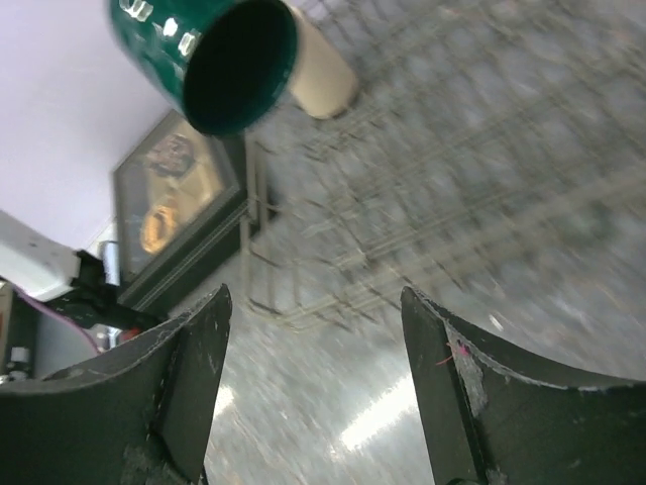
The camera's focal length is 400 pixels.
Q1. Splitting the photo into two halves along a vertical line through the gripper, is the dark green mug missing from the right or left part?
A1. right

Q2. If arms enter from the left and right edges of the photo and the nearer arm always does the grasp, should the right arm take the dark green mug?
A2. no

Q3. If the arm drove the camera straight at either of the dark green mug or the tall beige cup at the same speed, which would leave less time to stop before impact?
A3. the dark green mug

